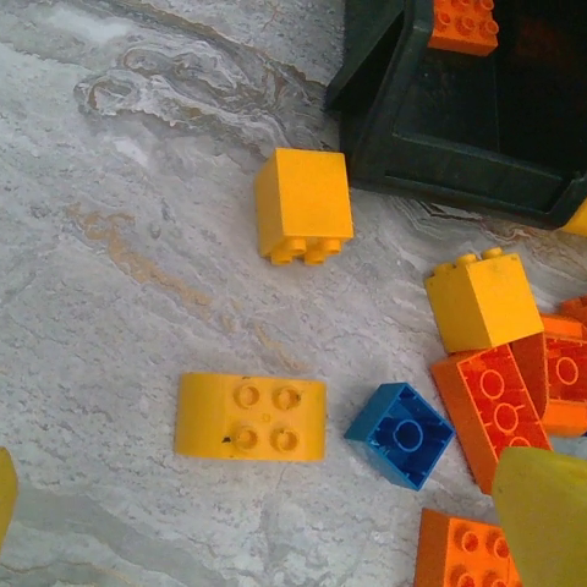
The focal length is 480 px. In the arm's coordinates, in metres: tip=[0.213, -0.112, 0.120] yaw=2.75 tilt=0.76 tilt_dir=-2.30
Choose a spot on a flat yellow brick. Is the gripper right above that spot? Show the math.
Flat yellow brick: pixel (251, 417)
Where the gripper would land: (174, 447)
Offset right in the image ≈ 0.027 m
Offset up in the image ≈ 0.011 m
Image right, in the arm's axes = (cos(yaw), sin(yaw)) = (cos(2.75), sin(2.75)) = (-0.924, 0.382)
Image up, in the arm's axes = (-sin(yaw), cos(yaw)) = (-0.382, -0.924)
Move = offset right · image right + offset up · image up = 0.027 · (-0.924, 0.382) + 0.011 · (-0.382, -0.924) = (-0.029, 0.000) m
Goal = tip + move = (0.213, -0.112) + (-0.029, 0.000) = (0.184, -0.112) m
Distance to move = √((-0.029)² + 0.000²) = 0.029 m
Lined up (within 0.02 m)? 0.029 ≥ 0.02, so no
